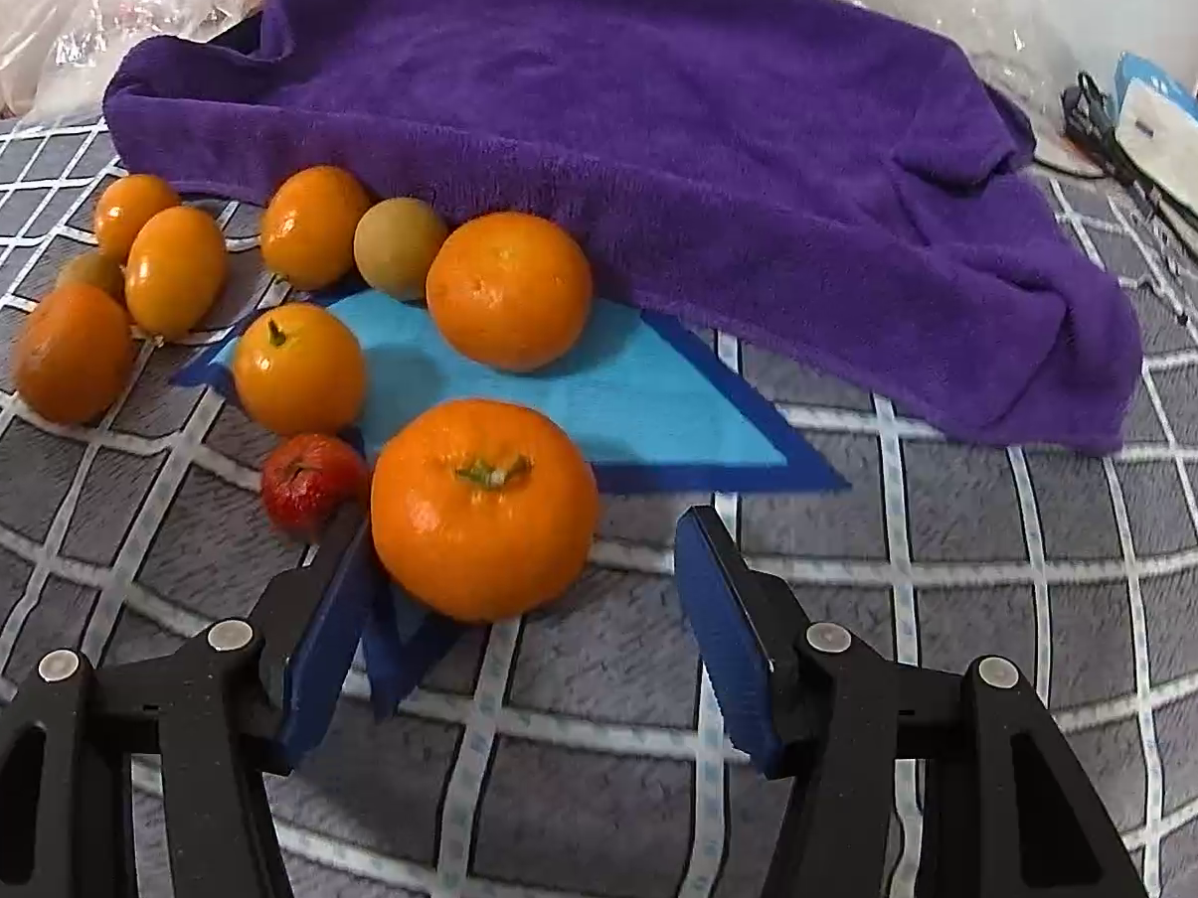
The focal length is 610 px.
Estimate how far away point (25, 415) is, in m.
0.143
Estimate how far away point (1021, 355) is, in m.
0.114
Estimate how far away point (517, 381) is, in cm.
14.9
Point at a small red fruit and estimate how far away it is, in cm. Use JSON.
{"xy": [309, 475], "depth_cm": 11.5}
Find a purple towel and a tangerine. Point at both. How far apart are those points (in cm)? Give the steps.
Purple towel: at (790, 170), depth: about 18.5 cm
Tangerine: at (508, 282), depth: about 13.5 cm
Gap in the image plane: about 10.3 cm
Depth gap = 18.5 - 13.5 = 5.0 cm
Distance = sqrt(gap in the image plane^2 + depth gap^2) = sqrt(10.3^2 + 5.0^2) = 11.4 cm
